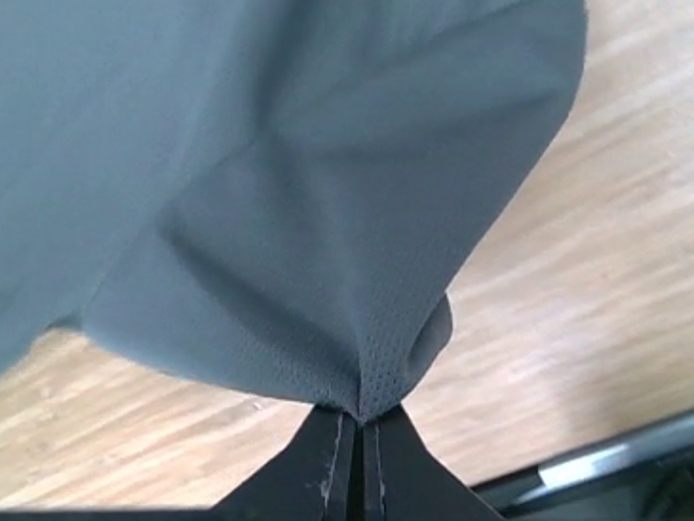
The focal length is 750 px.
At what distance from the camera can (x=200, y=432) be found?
31.0cm

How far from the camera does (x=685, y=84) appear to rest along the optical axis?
22.6cm

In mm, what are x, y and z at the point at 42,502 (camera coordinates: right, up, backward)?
(-143, -114, -346)

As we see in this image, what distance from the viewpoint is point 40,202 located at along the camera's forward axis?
28.7 centimetres

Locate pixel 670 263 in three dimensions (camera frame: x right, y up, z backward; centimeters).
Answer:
(10.6, -0.1, -24.0)

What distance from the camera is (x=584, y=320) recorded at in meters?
0.252

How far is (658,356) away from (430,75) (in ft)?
0.399

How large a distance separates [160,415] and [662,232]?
0.210 meters

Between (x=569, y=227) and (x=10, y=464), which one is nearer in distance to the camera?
(x=569, y=227)

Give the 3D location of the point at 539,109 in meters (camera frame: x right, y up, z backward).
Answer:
(0.061, 0.048, -0.239)

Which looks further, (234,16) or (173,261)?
(173,261)

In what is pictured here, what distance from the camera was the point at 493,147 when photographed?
9.68 inches

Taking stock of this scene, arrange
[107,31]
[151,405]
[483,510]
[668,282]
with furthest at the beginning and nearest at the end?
1. [151,405]
2. [107,31]
3. [668,282]
4. [483,510]

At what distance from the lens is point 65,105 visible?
0.895 ft

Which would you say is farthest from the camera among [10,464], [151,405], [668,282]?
[10,464]

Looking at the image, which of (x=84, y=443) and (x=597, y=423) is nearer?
(x=597, y=423)

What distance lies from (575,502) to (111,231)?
0.656 feet

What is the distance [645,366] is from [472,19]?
0.129 m

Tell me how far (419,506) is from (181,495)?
26.2cm

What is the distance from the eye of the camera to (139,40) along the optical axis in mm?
261

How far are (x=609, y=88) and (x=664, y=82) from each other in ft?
0.053

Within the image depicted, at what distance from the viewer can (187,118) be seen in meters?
0.267

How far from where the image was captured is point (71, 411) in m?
0.326
